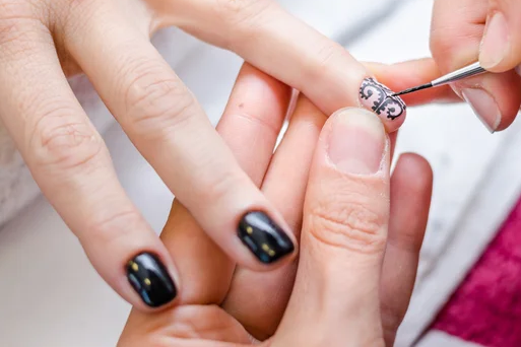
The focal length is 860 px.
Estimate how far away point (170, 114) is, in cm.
19.0
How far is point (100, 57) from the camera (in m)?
0.197
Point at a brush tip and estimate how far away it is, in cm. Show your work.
Pixel: (412, 89)
Edges: (391, 95), (431, 84)
Apparent size = √((431 - 391)² + (95 - 84)²) = 41 px
Physical size ≈ 1.0 cm
Distance from the camera = focal length · physical size / apparent size = 860 · 1.0 / 41 = 21.0 cm
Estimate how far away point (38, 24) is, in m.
0.197
